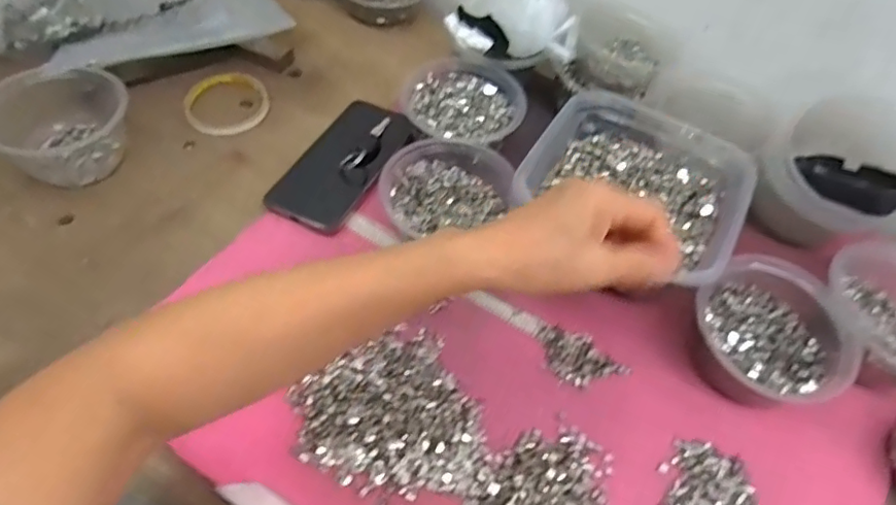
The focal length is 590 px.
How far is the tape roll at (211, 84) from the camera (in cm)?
61.1
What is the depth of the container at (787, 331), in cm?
45.4
